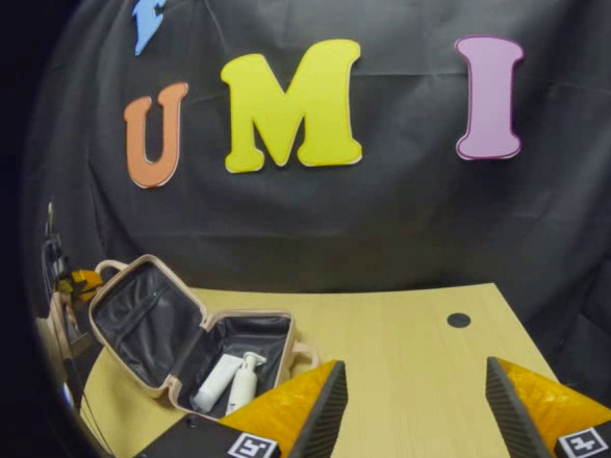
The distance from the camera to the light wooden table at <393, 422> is 47.6 centimeters.
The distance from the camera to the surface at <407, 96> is 68.5 centimeters.
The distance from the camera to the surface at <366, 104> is 70.8 centimeters.
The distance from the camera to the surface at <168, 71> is 73.4 centimeters.
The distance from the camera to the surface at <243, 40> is 69.8 centimeters.
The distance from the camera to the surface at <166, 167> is 84.0 centimeters.
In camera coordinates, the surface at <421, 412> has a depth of 48.3 centimeters.
